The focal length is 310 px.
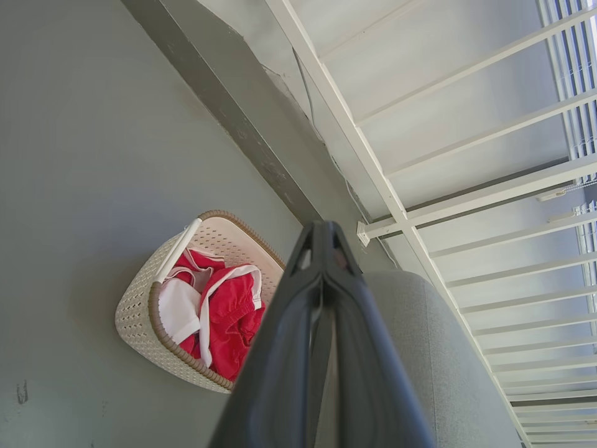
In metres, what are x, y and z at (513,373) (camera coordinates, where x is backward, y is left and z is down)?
(-1.364, -1.008, 0.702)

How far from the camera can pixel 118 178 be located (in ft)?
1.66

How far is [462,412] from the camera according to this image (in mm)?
544

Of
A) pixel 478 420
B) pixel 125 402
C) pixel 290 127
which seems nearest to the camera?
pixel 125 402

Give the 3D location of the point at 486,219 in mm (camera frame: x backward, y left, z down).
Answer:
(-1130, -725, -16)

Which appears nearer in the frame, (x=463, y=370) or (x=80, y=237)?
(x=80, y=237)

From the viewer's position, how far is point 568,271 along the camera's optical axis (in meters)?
1.02

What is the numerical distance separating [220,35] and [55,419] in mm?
808

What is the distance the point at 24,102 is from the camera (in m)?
0.42

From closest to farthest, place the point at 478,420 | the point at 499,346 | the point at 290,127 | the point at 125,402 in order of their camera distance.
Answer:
1. the point at 125,402
2. the point at 478,420
3. the point at 290,127
4. the point at 499,346

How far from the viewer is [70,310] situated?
15.84 inches

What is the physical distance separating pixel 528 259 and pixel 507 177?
1.015ft

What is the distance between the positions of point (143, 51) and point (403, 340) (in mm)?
794

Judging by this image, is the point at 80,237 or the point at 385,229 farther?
the point at 385,229

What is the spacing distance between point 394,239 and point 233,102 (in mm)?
902

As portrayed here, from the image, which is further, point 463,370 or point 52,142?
point 463,370

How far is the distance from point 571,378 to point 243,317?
5.088 ft

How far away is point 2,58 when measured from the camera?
1.332 ft

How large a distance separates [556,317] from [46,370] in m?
1.56

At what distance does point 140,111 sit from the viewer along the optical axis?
0.57m

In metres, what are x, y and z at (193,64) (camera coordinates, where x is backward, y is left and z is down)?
(-0.665, 0.234, -0.357)

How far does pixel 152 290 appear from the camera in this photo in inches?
14.10

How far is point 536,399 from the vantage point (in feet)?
4.69
